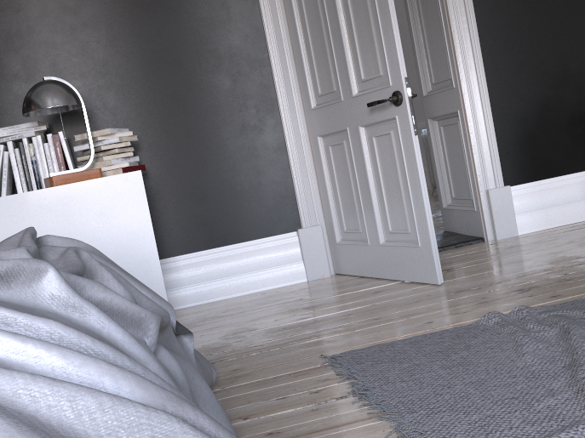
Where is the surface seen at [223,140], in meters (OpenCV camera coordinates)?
(-0.43, -0.49, 4.73)

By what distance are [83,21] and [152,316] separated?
124 inches

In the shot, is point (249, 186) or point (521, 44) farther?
point (521, 44)

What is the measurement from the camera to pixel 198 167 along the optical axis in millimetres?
4706

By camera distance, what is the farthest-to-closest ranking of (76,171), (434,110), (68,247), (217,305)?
(434,110), (217,305), (76,171), (68,247)

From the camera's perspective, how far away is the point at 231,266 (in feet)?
15.6

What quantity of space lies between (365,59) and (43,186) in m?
1.93

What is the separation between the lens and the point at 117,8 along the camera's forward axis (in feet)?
15.0

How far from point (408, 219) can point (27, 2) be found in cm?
259

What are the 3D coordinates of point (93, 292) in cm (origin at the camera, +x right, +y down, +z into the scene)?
(-47, 18, 177)

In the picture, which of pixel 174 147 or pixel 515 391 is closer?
pixel 515 391

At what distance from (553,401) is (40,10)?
3693 mm

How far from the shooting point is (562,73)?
519 centimetres

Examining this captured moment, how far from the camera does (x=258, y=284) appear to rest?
4.77 metres

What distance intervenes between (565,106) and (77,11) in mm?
3248

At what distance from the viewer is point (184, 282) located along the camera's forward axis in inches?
185

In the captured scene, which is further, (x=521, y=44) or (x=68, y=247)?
(x=521, y=44)

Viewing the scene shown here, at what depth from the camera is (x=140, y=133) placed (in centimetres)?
462

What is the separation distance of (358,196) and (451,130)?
4.18ft

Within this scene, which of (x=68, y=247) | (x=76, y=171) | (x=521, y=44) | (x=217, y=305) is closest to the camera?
(x=68, y=247)

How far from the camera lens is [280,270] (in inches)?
189

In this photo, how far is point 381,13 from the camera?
3905 millimetres

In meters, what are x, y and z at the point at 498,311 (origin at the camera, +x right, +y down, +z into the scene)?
(0.86, 0.39, 3.22)
